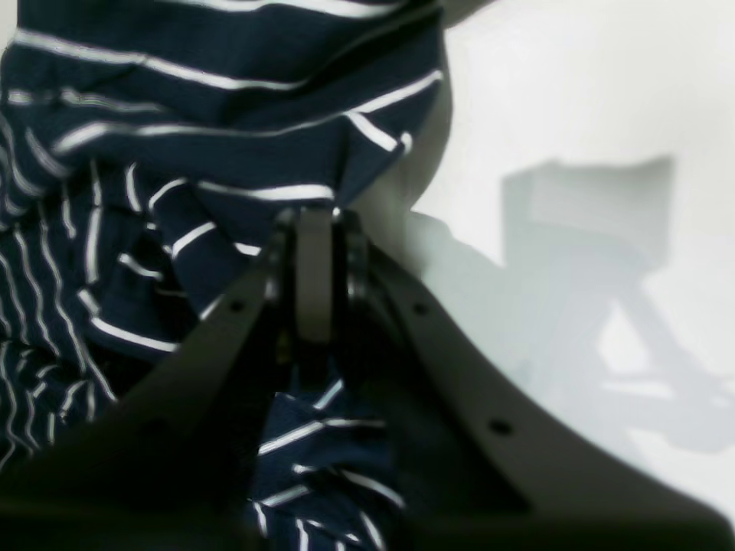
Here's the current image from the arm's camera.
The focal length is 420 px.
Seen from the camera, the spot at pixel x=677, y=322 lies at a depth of 13.7cm.
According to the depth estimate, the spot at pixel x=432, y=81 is 12.3cm from the camera.
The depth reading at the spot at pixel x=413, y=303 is 8.3cm.
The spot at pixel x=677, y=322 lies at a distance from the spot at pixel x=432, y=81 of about 10.4cm.
